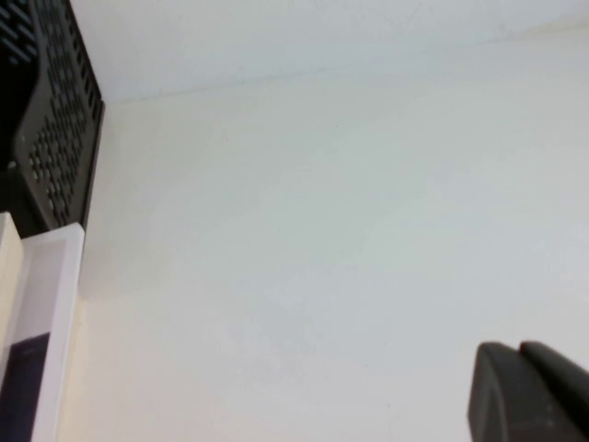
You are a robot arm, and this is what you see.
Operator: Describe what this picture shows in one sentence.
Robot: A mostly bare, pale surface is seen from above, with a black perforated object and a light-rimmed item at the left edge and dark gripper fingers at the lower right.
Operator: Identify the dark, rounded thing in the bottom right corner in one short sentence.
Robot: It is part of the gripper, likely its fingers.
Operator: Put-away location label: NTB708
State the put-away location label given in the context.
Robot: NTB708
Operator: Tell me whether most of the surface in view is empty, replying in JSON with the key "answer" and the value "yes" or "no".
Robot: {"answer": "yes"}
Operator: Distance between the point at <55, 129> and pixel <350, 76> please
Measure in cm. No need to be exact. Answer in JSON.
Robot: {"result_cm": 29}
